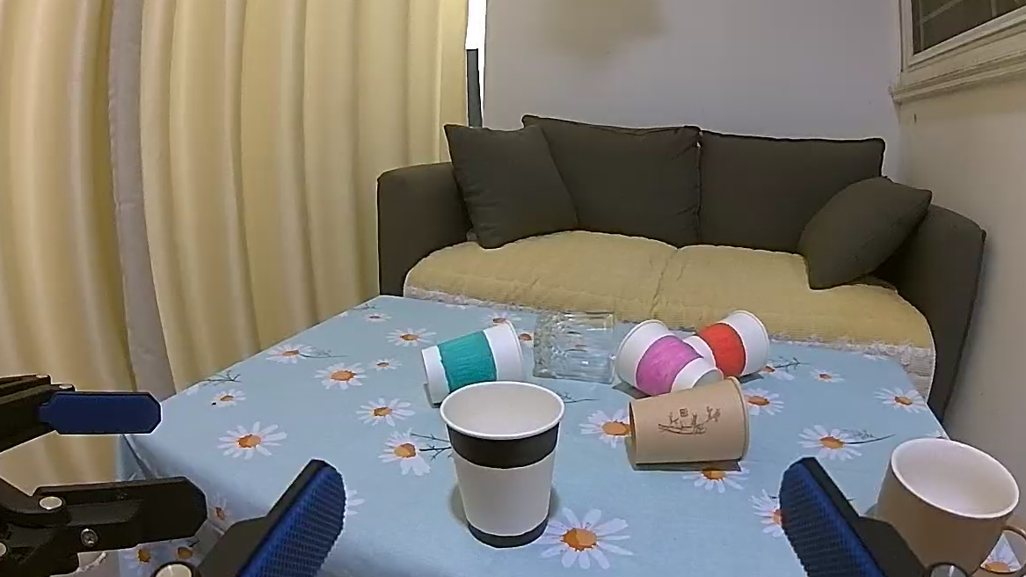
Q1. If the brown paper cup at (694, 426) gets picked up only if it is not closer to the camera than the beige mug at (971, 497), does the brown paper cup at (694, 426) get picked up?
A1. Yes

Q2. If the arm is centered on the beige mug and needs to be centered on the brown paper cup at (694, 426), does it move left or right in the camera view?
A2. Left

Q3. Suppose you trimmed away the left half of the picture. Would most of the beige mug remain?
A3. Yes

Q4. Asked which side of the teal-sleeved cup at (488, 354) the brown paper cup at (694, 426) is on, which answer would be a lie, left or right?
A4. Left

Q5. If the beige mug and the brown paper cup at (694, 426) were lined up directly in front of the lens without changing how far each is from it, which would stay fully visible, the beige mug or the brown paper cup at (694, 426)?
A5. The beige mug

